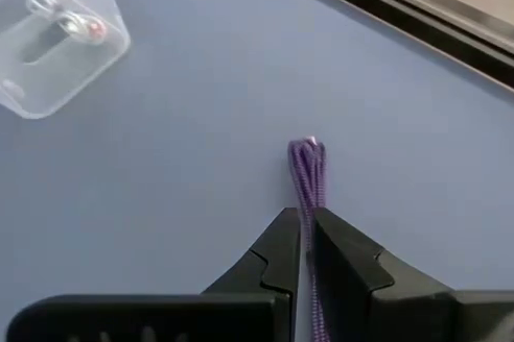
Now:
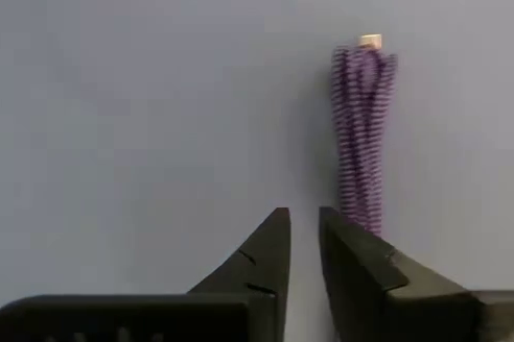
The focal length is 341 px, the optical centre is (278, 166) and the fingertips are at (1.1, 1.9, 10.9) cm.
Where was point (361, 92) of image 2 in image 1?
[308, 162]
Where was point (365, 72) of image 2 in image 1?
[307, 152]
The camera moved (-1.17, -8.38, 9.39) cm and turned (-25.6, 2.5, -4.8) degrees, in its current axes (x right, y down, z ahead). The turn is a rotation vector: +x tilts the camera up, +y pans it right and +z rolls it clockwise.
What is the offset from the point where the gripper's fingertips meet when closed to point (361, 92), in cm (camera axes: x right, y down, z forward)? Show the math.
In image 1: (308, 162)
Lens distortion: small
Without the rotation = (308, 162) rotated by (25.6, -2.5, 4.8) degrees = (303, 0)
Parallax in y = 0 - 92 = -92 px
Pixels from centre = 0 - 166 = -166 px
Depth = (focal length * move down - pixels from centre * move ahead) / parallax = (341 * (-8.38) - (-166) * 9.39) / (-92) = (-2857.58 - (-1558.74)) / (-92) = -1298.84 / (-92) = 14.1 cm
Right of the camera = (x - centre x) * depth / focal length = (361 - 278) * 14.1 / 341 = 3.4 cm
Down from the camera = (y - centre y) * depth / focal length = (92 - 166) * 14.1 / 341 = -3.1 cm
From the fingertips = (right, down, depth) - fingertips = (3.4, -3.1, 14.1) - (1.1, 1.9, 10.9) = (2.3, -5.0, 3.2) cm
If I closed now, would that point be between the fingertips? no
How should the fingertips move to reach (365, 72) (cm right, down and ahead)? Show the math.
In image 1: (307, 152)
Lens distortion: small
Without the rotation = (307, 152) rotated by (25.6, -2.5, 4.8) degrees = (303, -12)
Parallax in y = -12 - 72 = -84 px
Pixels from centre = -12 - 166 = -178 px
Depth = (focal length * move down - pixels from centre * move ahead) / parallax = (341 * (-8.38) - (-178) * 9.39) / (-84) = (-2857.58 - (-1671.42)) / (-84) = -1186.16 / (-84) = 14.1 cm
Right of the camera = (x - centre x) * depth / focal length = (365 - 278) * 14.1 / 341 = 3.6 cm
Down from the camera = (y - centre y) * depth / focal length = (72 - 166) * 14.1 / 341 = -3.9 cm
From the fingertips = (right, down, depth) - fingertips = (3.6, -3.9, 14.1) - (1.1, 1.9, 10.9) = (2.5, -5.8, 3.2) cm
If I closed now, would that point be between the fingertips? no
